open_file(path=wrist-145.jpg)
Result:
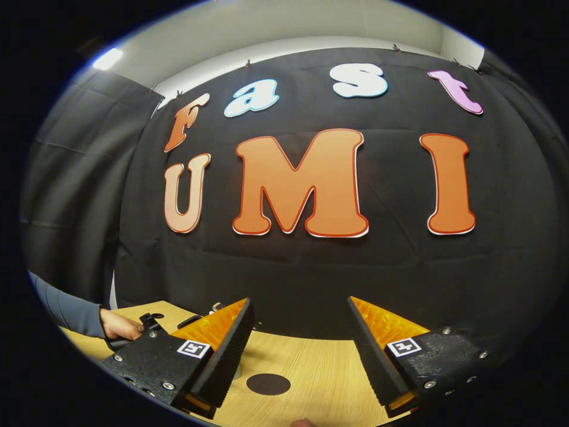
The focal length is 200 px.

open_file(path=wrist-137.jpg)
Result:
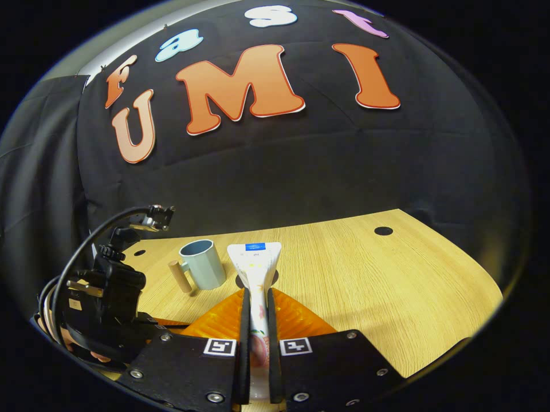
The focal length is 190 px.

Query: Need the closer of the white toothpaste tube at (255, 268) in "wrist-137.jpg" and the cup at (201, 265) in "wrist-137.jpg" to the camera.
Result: the white toothpaste tube
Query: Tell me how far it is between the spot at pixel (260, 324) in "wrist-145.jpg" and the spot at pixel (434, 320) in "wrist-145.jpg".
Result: about 49.1 centimeters
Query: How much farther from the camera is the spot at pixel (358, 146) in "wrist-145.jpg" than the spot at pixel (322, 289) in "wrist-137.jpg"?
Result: 14.0 centimeters
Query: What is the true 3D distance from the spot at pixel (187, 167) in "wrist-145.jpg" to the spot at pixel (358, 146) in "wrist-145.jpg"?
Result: about 57.6 centimeters
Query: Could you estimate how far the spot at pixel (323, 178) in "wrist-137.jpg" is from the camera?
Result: about 47.1 centimeters
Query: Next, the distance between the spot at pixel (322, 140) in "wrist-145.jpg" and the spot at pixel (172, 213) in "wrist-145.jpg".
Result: about 58.7 centimeters
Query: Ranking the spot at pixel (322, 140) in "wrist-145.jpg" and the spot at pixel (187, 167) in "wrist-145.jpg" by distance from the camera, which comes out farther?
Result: the spot at pixel (187, 167) in "wrist-145.jpg"
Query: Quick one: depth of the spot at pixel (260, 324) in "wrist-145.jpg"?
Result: about 45.9 centimeters
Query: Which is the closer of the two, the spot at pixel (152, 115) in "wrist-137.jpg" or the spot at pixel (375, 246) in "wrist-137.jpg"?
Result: the spot at pixel (375, 246) in "wrist-137.jpg"
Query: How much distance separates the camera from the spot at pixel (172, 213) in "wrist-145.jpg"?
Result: about 62.4 centimeters
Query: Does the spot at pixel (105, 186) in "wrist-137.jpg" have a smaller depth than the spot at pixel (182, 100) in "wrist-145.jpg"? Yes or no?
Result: yes
